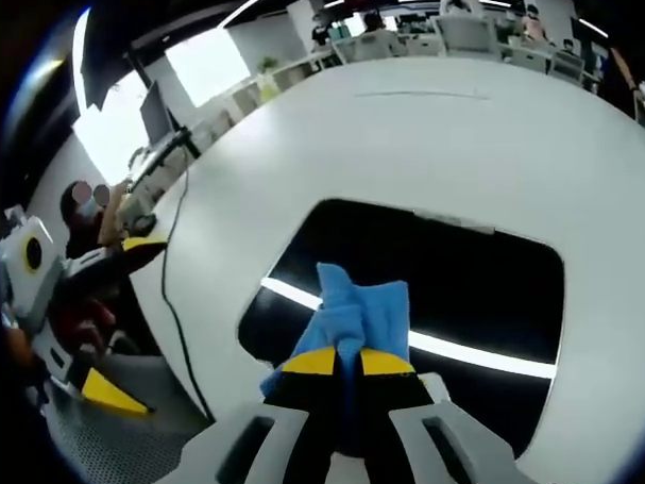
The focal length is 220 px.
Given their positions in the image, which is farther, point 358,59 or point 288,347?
point 358,59

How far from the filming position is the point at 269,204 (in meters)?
0.264

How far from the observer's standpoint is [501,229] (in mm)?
137

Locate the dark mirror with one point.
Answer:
(462, 291)

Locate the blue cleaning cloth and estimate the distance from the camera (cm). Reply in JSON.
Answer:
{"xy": [354, 316], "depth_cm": 10.9}

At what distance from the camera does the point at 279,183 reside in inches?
11.27

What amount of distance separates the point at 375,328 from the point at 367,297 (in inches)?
0.73

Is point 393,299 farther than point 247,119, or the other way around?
point 247,119

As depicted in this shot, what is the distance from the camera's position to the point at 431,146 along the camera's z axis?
0.227 metres

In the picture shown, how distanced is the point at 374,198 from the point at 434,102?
0.268 meters

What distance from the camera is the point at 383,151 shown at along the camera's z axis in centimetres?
25.0

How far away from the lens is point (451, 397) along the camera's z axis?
87 millimetres

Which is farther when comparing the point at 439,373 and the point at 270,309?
the point at 270,309

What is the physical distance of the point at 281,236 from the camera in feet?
0.728

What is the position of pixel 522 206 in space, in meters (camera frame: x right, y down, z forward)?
(0.177, -0.034, 0.138)

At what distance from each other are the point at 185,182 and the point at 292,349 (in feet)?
1.819

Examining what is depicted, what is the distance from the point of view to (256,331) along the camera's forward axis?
0.532 feet

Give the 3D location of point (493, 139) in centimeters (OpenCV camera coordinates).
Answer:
(21.3, -13.3, 19.9)

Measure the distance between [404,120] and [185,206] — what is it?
1.401 ft
